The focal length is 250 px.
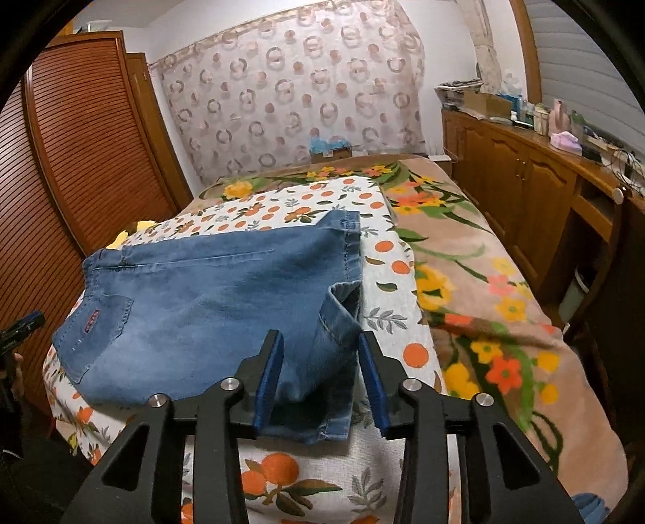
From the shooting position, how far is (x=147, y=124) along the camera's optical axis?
1040mm

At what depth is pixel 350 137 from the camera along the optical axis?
1880mm

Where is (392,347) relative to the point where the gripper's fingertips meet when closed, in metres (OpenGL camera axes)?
(0.049, -0.015, -0.035)

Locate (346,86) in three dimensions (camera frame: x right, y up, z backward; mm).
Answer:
(207, 1484, -1593)

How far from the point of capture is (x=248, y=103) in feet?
5.564

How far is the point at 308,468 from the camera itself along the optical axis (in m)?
0.111

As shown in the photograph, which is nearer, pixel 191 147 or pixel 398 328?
pixel 398 328

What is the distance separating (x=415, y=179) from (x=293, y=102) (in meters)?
1.352

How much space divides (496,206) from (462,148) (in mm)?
604

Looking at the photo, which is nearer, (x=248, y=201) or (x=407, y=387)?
(x=407, y=387)

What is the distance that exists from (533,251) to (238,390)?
1.333 meters

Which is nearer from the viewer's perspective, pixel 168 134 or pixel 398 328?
pixel 398 328

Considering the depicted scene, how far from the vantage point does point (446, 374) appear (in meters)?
0.366

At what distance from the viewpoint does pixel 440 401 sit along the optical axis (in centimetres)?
6.6

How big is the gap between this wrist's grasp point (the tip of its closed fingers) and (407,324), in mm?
79

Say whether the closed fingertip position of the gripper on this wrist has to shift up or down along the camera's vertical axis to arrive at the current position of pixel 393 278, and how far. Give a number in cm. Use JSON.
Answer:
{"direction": "up", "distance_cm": 3.2}

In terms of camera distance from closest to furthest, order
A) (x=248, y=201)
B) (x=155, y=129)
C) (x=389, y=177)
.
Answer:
(x=248, y=201)
(x=389, y=177)
(x=155, y=129)

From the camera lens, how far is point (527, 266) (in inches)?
37.16

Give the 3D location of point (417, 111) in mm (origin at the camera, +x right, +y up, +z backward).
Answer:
(790, 1321, -1626)

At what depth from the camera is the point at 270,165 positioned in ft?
6.823

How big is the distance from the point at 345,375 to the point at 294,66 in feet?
7.175

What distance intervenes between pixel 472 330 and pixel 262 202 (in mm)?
449

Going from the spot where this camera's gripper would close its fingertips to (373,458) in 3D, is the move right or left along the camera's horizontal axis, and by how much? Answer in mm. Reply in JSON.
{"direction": "right", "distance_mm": 28}

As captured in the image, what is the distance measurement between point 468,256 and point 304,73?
189.6cm

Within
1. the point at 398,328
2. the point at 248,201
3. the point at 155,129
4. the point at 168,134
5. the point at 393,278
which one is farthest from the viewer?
the point at 168,134

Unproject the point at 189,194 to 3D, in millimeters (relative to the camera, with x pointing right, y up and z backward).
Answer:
(-1253, 749, -2080)

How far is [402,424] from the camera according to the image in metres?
0.062
